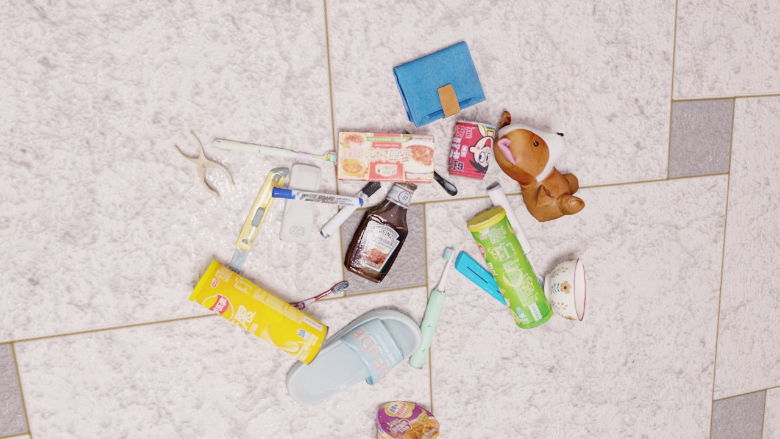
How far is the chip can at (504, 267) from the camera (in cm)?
97.9
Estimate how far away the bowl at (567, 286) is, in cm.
102.0
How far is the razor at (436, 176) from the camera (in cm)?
93.8
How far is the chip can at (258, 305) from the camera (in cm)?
87.1
